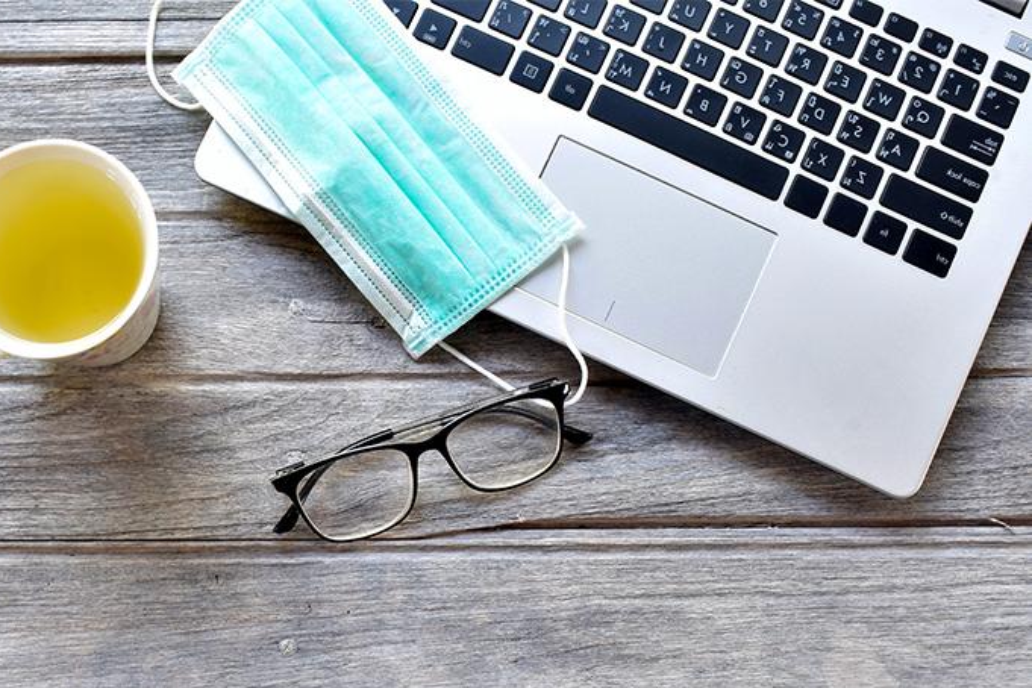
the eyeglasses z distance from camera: 30.0in.
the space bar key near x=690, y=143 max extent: 3.6in.
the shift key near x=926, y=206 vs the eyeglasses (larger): The eyeglasses.
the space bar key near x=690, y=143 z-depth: 28.8in.
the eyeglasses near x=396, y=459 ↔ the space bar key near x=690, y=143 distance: 7.5in.
